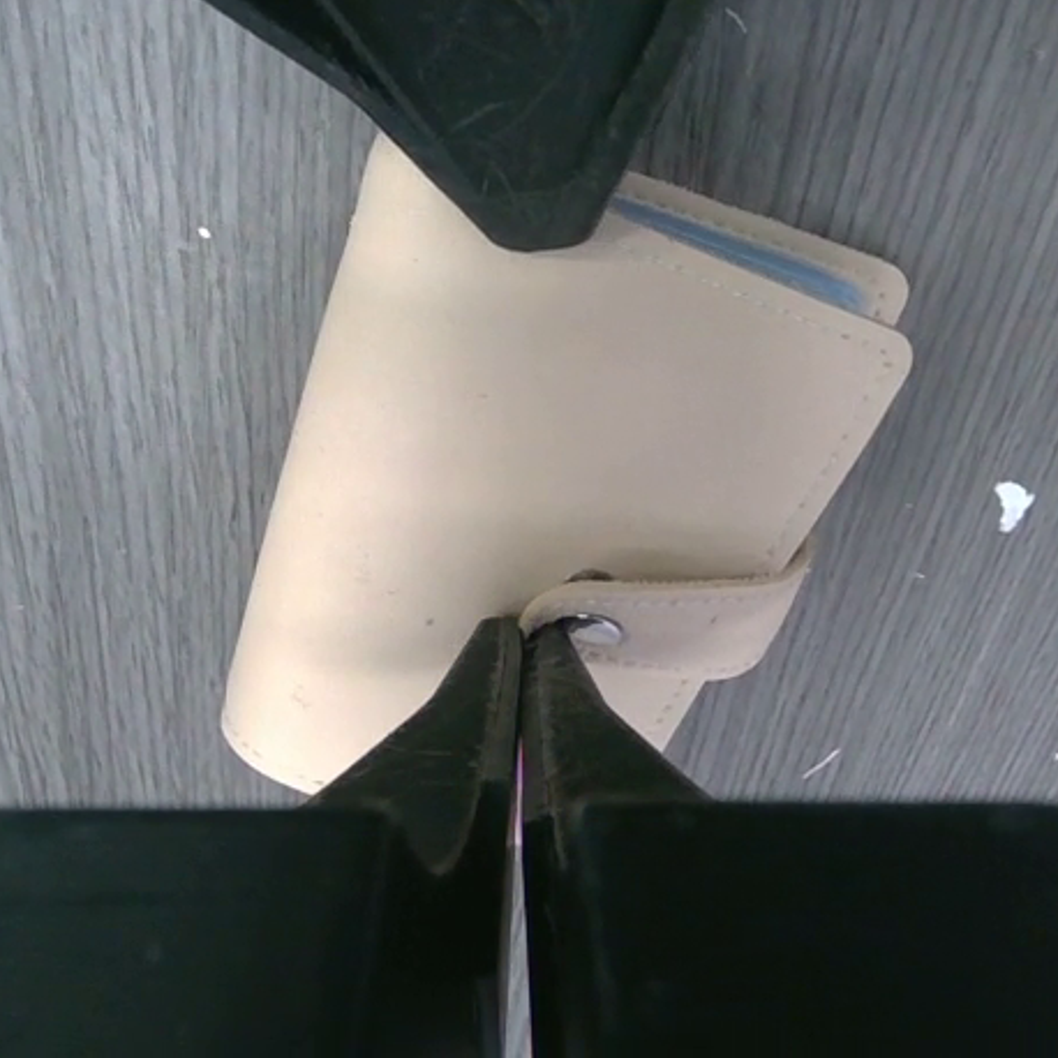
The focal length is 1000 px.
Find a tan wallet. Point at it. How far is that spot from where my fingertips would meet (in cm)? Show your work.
Where the fingertips would meet: pixel (515, 637), depth ≈ 14.9 cm
Tan wallet: pixel (592, 412), depth ≈ 13.0 cm
Forward = object depth - fingertip depth = 13.0 - 14.9 = -1.9 cm
Right of the fingertips ≈ 1.0 cm
Down from the fingertips ≈ -3.1 cm
Total distance = √(forward² + right² + down²) = √((-1.9)² + 1.0² + (-3.1)²) = 3.8 cm
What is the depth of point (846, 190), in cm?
13.9
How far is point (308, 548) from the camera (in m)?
0.143
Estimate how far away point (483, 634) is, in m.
0.135
